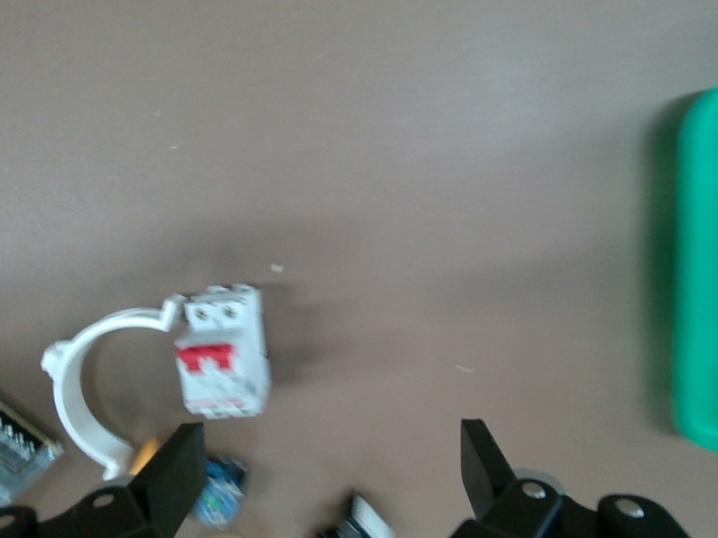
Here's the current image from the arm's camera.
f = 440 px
Of the spot at column 439, row 413 and the spot at column 93, row 510, the shallower in depth is the spot at column 93, row 510.
Between the spot at column 204, row 460 and the spot at column 649, row 108, the one closer to the camera is the spot at column 204, row 460.
Of the spot at column 521, row 103 and the spot at column 564, row 445, the camera is farther from the spot at column 564, row 445.
In camera coordinates, the spot at column 450, row 64 has a depth of 28.2 centimetres.
Measured point to point, the spot at column 439, row 413 and the spot at column 521, row 103 are 23.1 centimetres apart.
